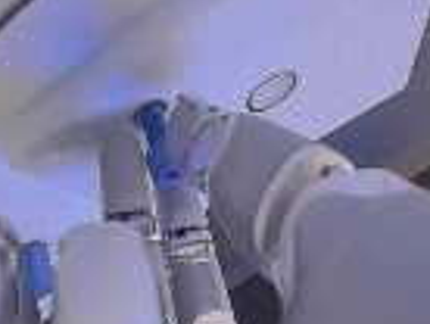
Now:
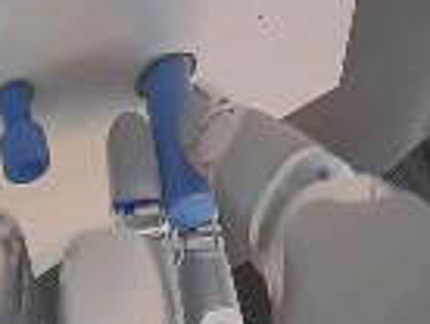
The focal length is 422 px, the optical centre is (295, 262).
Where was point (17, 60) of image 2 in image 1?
[152, 84]
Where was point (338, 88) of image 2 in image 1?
[402, 91]
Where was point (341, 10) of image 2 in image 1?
[415, 27]
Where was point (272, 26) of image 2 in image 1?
[359, 45]
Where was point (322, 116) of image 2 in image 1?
[386, 116]
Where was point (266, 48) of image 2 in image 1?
[351, 62]
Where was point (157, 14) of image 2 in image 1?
[271, 42]
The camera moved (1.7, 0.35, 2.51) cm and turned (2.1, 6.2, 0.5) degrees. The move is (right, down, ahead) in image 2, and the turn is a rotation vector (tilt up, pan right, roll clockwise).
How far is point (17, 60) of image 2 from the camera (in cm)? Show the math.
Match in image 1: (152, 84)
Lens distortion: too large to triangulate
Depth ≈ 9.1 cm
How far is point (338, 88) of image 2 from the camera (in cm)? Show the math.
Match in image 1: (402, 91)
Lens distortion: too large to triangulate
Depth ≈ 24.7 cm
